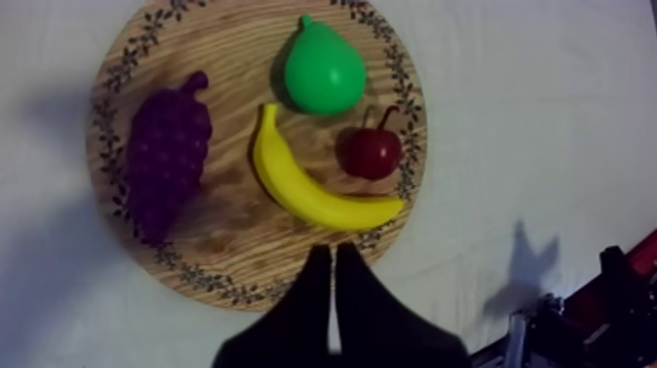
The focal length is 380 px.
1. What gripper opening do I need for the pear at (323, 71)?
about 2.8 inches
2. How far away does the pear at (323, 71) sit from the point where this was shot?
about 11.8 inches
